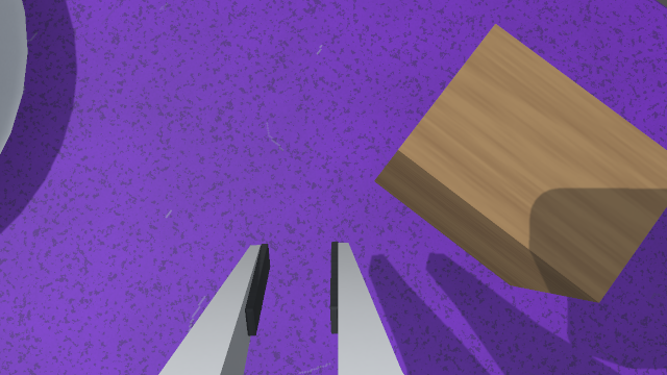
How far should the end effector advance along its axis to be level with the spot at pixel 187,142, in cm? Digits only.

6.8

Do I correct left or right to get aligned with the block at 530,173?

right

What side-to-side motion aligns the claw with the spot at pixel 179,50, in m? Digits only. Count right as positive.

-0.044

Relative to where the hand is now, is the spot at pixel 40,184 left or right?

left

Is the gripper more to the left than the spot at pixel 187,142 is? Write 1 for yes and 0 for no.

0

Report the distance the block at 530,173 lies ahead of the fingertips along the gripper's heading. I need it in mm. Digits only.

10

